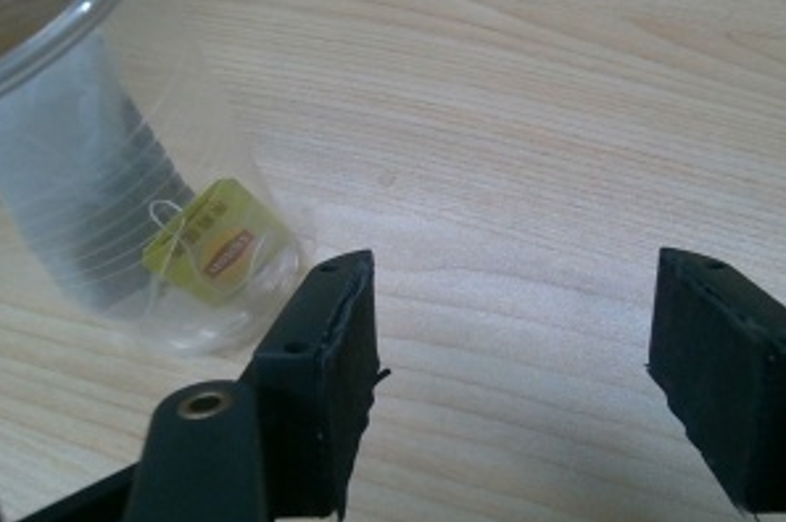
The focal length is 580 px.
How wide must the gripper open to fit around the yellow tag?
2.7 cm
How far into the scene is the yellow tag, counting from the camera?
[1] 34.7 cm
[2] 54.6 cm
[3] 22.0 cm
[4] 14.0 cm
4
